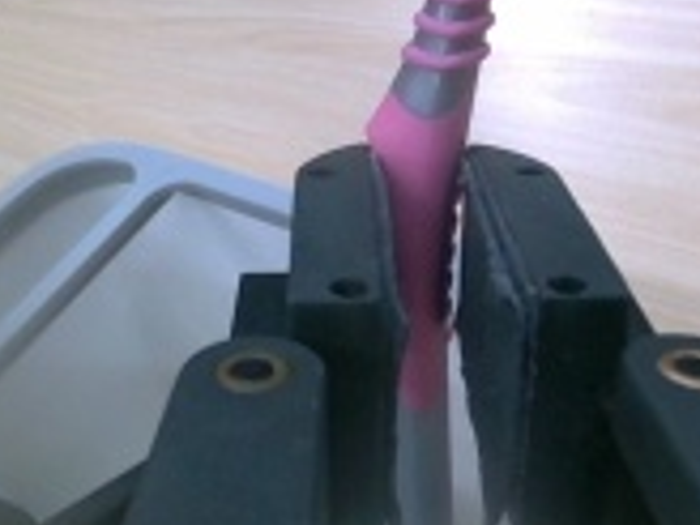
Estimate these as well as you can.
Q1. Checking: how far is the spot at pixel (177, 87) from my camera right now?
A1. 0.433 meters.

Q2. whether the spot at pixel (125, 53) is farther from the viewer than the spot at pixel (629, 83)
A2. Yes.

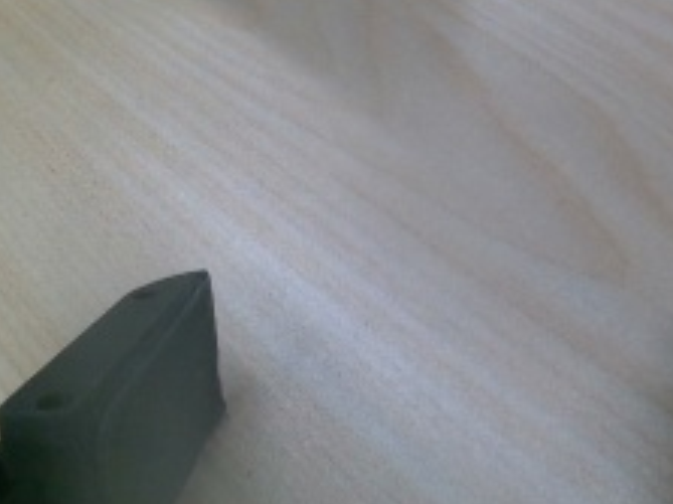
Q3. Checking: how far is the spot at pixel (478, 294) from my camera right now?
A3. 0.111 meters.

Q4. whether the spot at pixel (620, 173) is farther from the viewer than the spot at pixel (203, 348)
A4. Yes.

